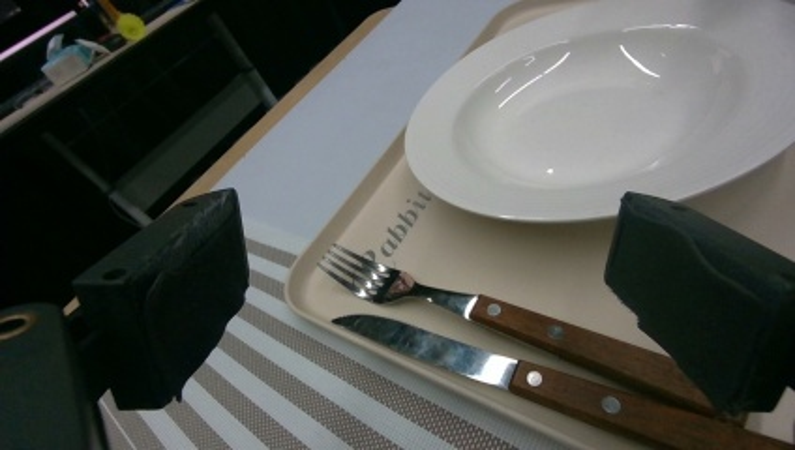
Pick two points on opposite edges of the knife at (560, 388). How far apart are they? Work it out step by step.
Actual size ≈ 1.4 cm
Edges: (554, 409), (565, 374)
Apparent size = √((565 − 554)² + (409 − 374)²) = 37 px
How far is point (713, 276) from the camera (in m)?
0.068
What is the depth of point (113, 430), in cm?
24.8
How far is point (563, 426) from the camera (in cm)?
15.0
